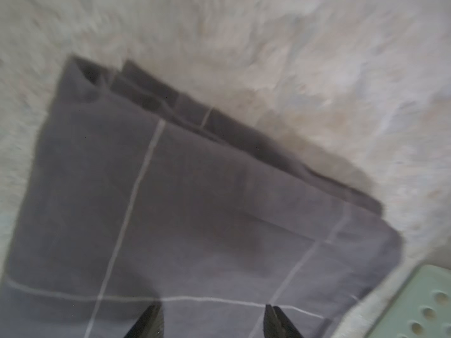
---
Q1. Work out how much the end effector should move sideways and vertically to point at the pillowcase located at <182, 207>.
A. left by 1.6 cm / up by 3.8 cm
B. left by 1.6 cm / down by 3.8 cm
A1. A. left by 1.6 cm / up by 3.8 cm

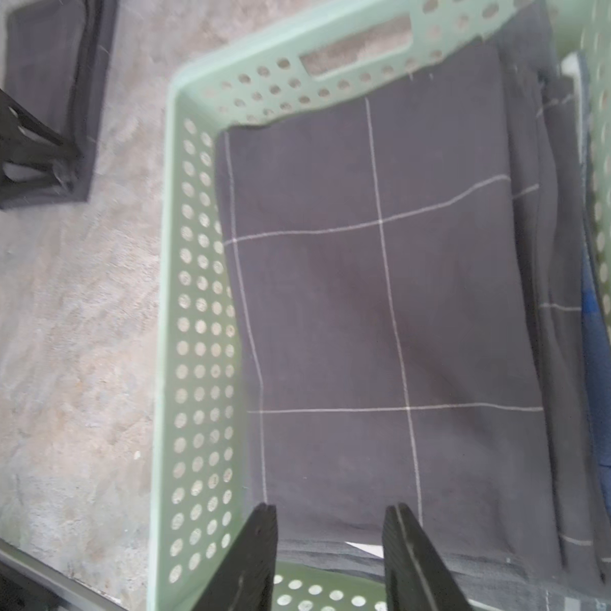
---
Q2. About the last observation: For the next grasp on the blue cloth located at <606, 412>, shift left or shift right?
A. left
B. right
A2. B. right

